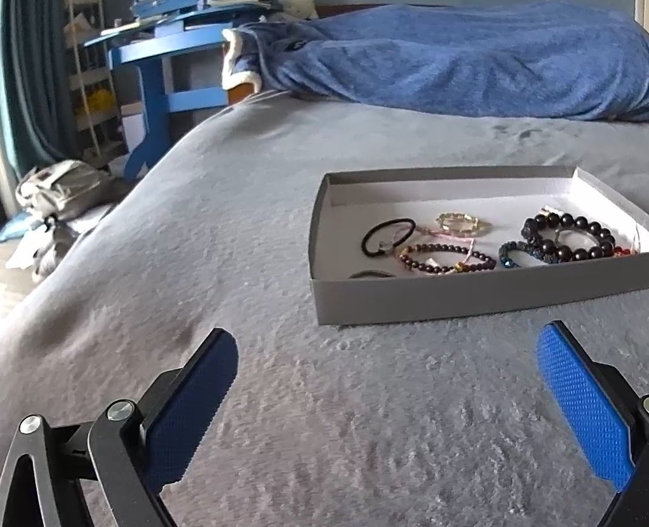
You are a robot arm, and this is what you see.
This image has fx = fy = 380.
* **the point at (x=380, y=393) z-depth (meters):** 0.19
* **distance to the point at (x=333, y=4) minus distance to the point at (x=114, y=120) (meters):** -0.33
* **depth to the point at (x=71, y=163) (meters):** 1.34
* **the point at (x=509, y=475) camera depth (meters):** 0.13
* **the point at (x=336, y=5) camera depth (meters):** 1.45
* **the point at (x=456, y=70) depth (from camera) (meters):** 0.86
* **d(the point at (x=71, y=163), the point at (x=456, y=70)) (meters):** 1.56
